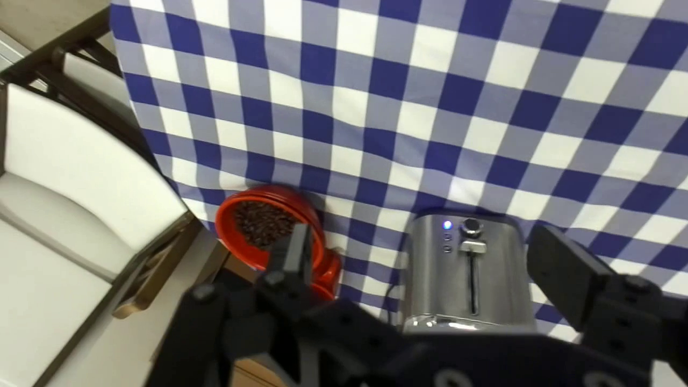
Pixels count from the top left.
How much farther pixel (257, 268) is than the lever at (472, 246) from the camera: 155 mm.
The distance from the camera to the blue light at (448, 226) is 506 mm.
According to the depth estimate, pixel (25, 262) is 1057 mm from the camera.
